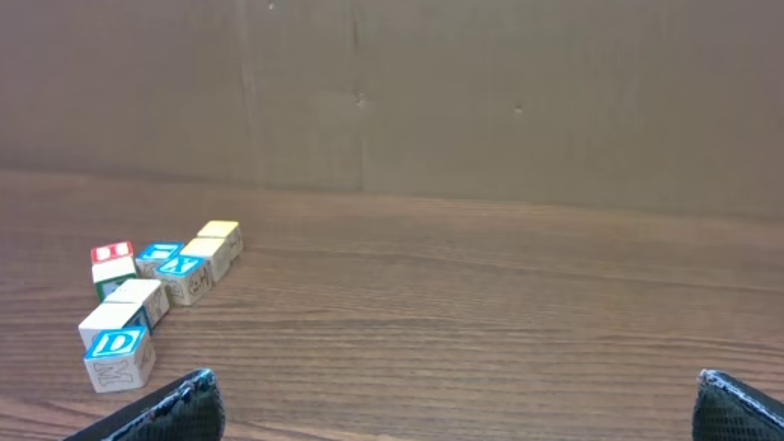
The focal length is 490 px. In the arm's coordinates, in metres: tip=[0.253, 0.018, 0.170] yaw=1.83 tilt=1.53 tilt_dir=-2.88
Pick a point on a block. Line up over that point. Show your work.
Block: pixel (118, 357)
Where the gripper would land: below the image
Gap right in the image ≈ -0.216 m
Gap up in the image ≈ 0.172 m
Image right, in the arm's axes = (cos(yaw), sin(yaw)) = (cos(1.83), sin(1.83)) = (-0.256, 0.967)
Image up, in the arm's axes = (-sin(yaw), cos(yaw)) = (-0.967, -0.256)
Move = gap right × image right + gap up × image up = -0.216 × (-0.256, 0.967) + 0.172 × (-0.967, -0.256) = (-0.111, -0.253) m
New position = tip + move = (0.253, 0.018) + (-0.111, -0.253) = (0.142, -0.235) m
Distance to move = √((-0.111)² + (-0.253)²) = 0.276 m
Lined up before moving (within 0.02 m)? 0.276 ≥ 0.02, so no
